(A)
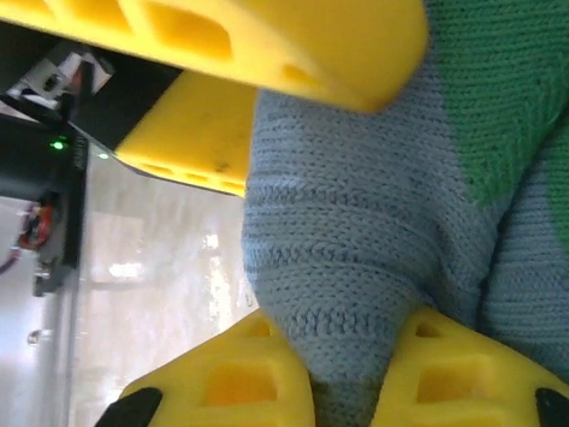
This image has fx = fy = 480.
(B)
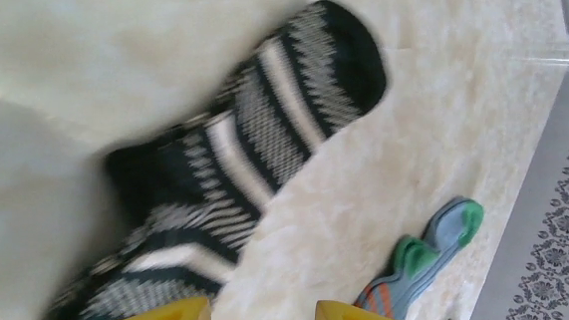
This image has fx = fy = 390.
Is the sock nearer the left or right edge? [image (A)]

right

